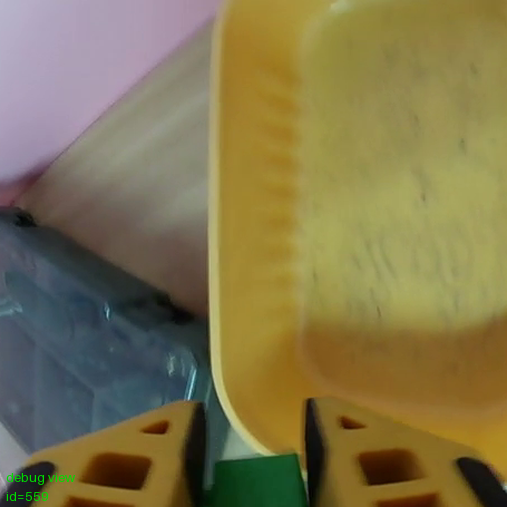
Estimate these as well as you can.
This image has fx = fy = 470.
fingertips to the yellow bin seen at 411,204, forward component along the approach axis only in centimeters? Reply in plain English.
Along the gripper's pointing direction, the yellow bin seen at 411,204 lies ahead of the fingertips by 13.3 cm.
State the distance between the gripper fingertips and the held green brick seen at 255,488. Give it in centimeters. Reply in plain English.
From the fingertips, the distance to the held green brick seen at 255,488 comes to 1.8 cm.
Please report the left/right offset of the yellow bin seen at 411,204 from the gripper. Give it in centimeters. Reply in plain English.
Lining my fingers up with the yellow bin seen at 411,204 takes a sideways move of 7.8 cm right.
